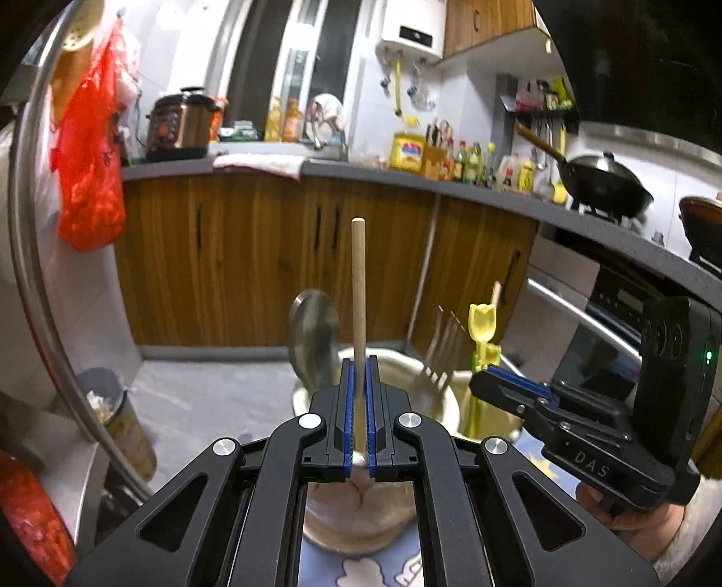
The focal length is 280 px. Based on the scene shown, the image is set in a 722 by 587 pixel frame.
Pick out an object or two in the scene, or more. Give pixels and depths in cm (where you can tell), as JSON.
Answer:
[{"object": "wooden stick", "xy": [359, 289]}, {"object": "grey tiled floor", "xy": [212, 398], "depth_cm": 86.1}, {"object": "metal fork", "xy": [440, 357]}, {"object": "kitchen worktop", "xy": [361, 174], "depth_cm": 83.8}, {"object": "metal spoon", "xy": [315, 343], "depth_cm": 12.5}]

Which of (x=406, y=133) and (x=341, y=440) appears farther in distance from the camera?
(x=406, y=133)

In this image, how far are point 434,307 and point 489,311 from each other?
33.36 inches

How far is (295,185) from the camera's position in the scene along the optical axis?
0.82 m

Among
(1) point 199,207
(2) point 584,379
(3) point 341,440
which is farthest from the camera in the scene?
(1) point 199,207

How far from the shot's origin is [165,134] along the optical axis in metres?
0.64

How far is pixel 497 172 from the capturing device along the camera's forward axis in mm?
1140

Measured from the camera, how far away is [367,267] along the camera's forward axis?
40.11 inches

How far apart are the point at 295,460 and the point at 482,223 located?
0.83 metres

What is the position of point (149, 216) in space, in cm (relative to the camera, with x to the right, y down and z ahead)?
(-70.5, -27.1, 69.4)

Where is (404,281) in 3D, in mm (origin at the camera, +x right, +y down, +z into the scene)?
(170, -66, 1093)

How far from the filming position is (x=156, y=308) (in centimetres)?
83.5

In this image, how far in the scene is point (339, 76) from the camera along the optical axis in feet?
4.11

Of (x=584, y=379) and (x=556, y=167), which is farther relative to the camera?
(x=556, y=167)

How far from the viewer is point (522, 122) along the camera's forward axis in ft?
3.38

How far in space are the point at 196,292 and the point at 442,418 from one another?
3.192ft

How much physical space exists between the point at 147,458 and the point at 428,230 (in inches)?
48.18

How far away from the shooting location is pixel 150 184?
0.65 metres
